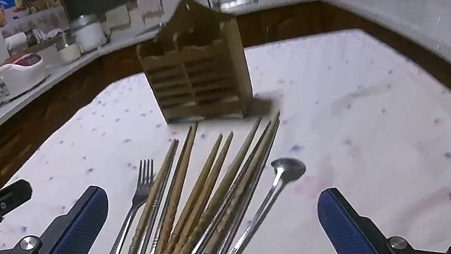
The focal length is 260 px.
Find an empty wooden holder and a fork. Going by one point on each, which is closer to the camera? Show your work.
Empty wooden holder: pixel (202, 70), depth ≈ 35.6 cm
Fork: pixel (141, 191), depth ≈ 28.7 cm
Comparison: 28.7 < 35.6
Answer: fork
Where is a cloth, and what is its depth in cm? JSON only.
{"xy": [394, 142], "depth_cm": 22.5}
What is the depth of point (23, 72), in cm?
106.5
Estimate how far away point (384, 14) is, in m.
0.514
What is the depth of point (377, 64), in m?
0.386
